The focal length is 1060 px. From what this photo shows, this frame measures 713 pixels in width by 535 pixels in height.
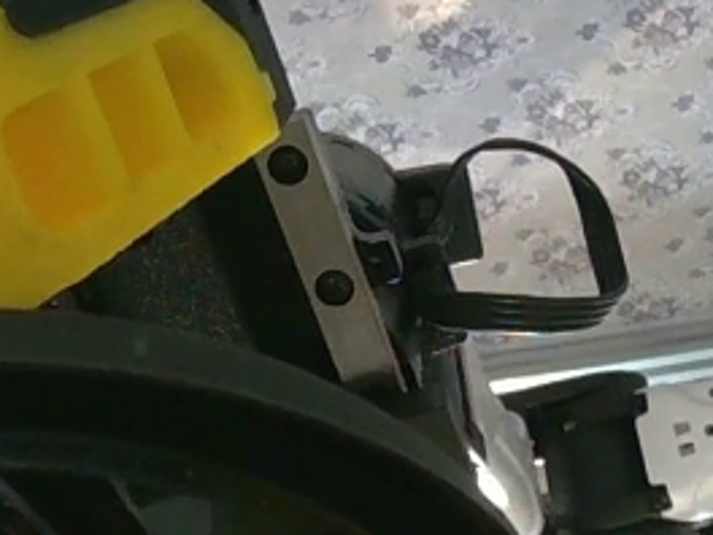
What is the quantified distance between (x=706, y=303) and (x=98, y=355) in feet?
2.515

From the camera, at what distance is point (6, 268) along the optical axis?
8.9 cm

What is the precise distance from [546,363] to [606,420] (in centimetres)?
27.3

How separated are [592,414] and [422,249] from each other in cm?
31.9

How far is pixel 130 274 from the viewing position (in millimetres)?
158

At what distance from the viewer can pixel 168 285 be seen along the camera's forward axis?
0.159 m

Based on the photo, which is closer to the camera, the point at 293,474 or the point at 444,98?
the point at 293,474

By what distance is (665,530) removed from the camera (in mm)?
482

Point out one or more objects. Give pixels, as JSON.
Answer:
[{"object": "round black lid", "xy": [47, 466]}]

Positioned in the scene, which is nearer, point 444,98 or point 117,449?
point 117,449

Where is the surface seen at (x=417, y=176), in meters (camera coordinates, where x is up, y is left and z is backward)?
(0.022, -0.016, -0.265)

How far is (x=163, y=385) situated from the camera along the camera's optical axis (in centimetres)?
7.1

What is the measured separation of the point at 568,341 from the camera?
0.779 metres

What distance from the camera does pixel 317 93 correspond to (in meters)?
0.669

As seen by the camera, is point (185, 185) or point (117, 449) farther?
point (185, 185)

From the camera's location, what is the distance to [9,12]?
0.094 metres

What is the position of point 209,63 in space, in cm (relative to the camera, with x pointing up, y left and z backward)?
(2.2, 1.5, -11.8)
